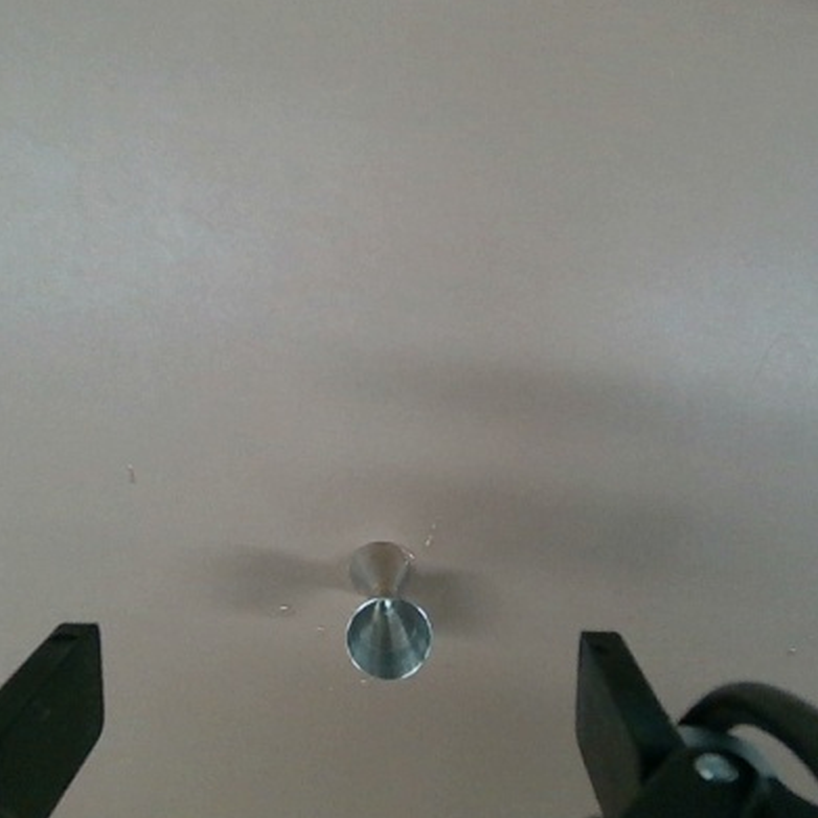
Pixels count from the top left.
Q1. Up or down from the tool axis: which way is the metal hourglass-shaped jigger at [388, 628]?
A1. Down

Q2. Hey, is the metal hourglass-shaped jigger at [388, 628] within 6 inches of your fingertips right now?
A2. No

